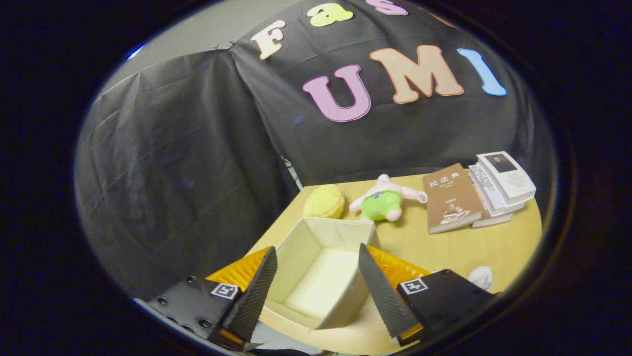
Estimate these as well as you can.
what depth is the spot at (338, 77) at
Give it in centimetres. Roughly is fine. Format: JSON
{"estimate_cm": 66}
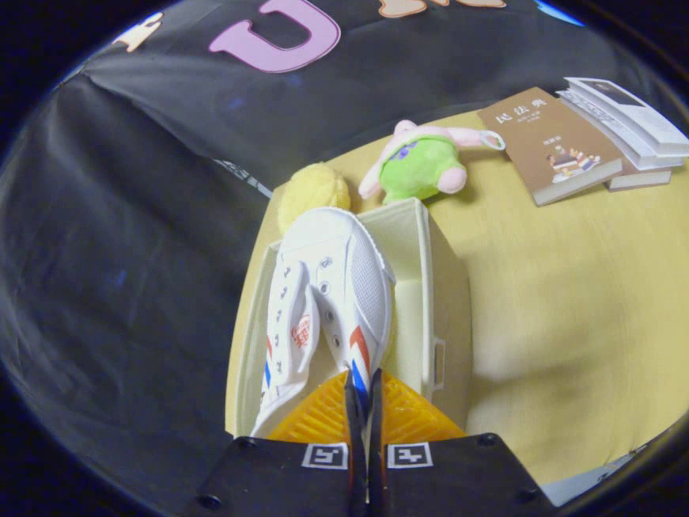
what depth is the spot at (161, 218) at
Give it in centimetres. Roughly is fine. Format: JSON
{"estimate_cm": 61}
